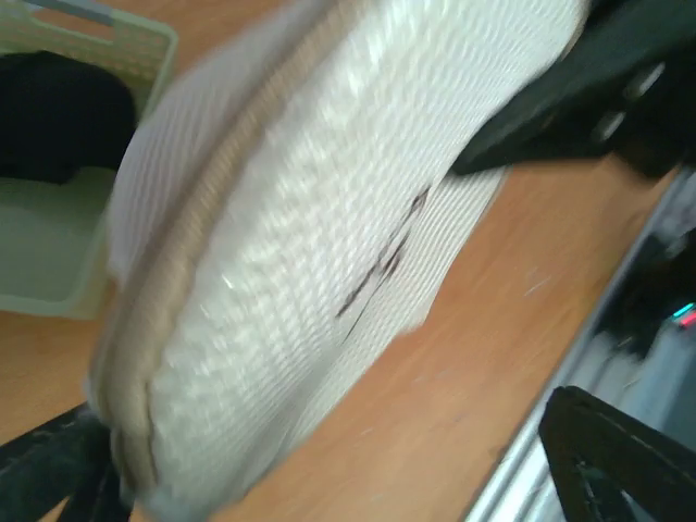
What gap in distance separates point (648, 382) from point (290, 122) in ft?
1.955

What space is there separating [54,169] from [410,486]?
428 millimetres

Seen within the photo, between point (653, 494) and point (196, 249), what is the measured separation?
0.263 feet

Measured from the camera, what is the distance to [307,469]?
0.380 meters

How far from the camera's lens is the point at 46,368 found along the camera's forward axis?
355 millimetres

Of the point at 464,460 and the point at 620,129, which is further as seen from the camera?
the point at 464,460

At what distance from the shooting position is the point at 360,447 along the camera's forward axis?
0.398 m

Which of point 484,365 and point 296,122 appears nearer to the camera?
point 296,122

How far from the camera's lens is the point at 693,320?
1.800ft

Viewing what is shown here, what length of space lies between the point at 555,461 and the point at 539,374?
1.423 ft

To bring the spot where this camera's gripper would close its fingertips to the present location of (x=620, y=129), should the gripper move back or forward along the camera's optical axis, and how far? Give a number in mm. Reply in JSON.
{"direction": "forward", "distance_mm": 64}

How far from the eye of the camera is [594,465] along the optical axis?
76 mm

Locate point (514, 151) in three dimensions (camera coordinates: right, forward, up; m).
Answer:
(0.060, 0.148, 0.037)

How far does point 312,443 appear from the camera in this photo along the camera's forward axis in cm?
38.8

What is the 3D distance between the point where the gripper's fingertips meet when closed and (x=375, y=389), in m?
0.342

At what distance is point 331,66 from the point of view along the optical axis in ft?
0.241

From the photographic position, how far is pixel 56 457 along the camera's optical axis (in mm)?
65

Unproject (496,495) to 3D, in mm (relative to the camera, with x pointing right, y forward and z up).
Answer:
(149, 413, -232)

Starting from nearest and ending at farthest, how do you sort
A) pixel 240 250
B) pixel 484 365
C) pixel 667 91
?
pixel 240 250 < pixel 667 91 < pixel 484 365

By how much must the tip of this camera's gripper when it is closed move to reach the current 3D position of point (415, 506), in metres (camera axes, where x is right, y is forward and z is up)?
(0.066, 0.296, -0.196)

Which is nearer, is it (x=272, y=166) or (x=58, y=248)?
(x=272, y=166)

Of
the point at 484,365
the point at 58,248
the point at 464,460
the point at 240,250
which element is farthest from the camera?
the point at 484,365

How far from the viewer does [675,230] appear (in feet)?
2.026

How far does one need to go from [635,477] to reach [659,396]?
1.842 ft

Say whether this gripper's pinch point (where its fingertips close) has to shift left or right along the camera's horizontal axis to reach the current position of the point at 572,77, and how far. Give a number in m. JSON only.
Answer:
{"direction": "right", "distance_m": 0.069}

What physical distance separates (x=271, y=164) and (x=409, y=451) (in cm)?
39.9

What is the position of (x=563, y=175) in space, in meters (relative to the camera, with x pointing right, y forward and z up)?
(0.312, 0.602, 0.117)
